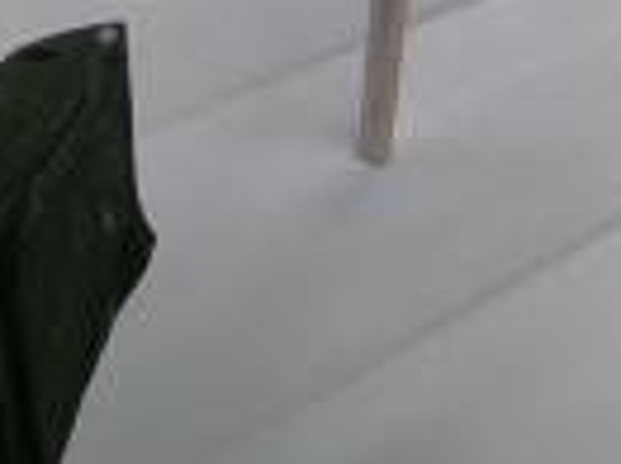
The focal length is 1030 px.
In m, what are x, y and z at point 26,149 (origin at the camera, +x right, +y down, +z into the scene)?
(-0.021, -0.006, 0.079)

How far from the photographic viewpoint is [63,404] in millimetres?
85

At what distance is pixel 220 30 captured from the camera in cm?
19.2

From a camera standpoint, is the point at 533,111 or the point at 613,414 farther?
the point at 533,111

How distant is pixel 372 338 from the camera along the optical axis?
16.5 cm

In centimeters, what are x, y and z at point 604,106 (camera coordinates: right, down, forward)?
(5.7, -2.4, 19.7)

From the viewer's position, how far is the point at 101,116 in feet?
0.298

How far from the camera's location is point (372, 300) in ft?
0.552

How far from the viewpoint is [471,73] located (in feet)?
0.643

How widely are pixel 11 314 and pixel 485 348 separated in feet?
0.346

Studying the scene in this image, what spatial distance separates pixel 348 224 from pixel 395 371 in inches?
1.05

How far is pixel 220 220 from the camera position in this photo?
172mm

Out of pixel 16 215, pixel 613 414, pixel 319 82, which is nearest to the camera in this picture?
pixel 16 215

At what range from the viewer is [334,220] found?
0.573ft

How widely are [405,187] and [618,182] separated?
1.61 inches

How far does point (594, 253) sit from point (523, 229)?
0.013m

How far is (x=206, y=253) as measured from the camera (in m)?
0.168

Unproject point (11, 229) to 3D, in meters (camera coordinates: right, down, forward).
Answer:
(-0.021, 0.000, 0.073)

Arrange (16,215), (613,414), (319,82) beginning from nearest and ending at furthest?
1. (16,215)
2. (613,414)
3. (319,82)

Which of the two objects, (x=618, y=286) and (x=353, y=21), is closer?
(x=618, y=286)

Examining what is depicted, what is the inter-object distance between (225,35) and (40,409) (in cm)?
12.3

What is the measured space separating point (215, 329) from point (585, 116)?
8.3 centimetres
